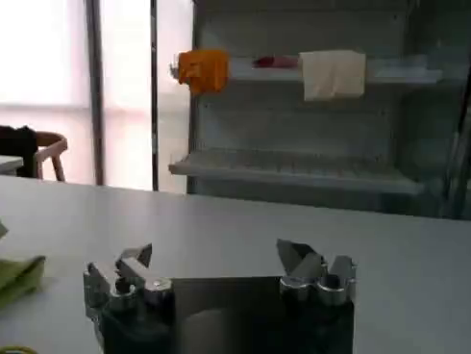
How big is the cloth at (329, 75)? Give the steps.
Physical size ≈ 19.3 cm
Edge pixels: (303, 77), (364, 73)
Size in pixels = √((364 - 303)² + (77 - 73)²) = 61 px
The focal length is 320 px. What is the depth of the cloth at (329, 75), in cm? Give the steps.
Depth = focal length · physical size / size in pixels = 320 · 19.3 / 61 = 101.2 cm
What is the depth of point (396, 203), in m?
1.41
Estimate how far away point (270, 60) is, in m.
1.22
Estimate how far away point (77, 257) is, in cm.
40.7
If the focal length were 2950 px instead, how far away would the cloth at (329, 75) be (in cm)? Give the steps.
Depth = focal length · physical size / size in pixels = 2950 · 19.3 / 61 = 933.4 cm
